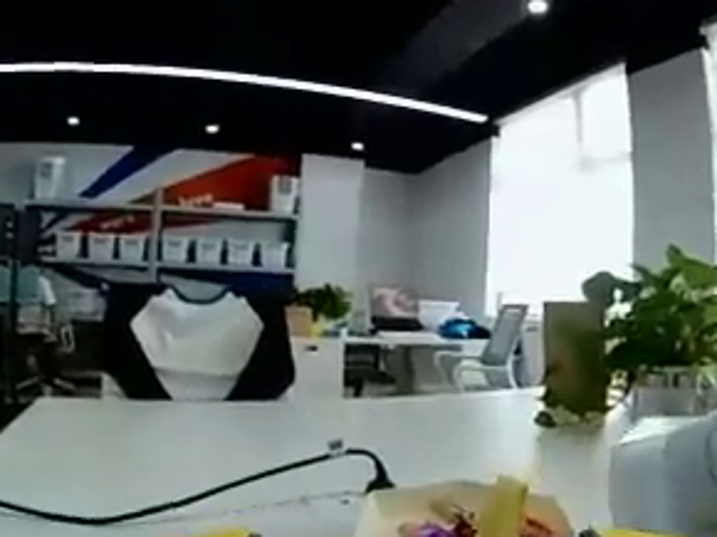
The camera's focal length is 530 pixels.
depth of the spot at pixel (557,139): 3.673 m
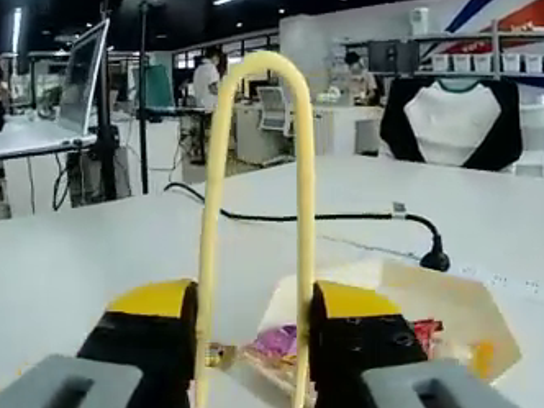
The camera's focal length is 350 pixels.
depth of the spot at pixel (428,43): 4.469 m
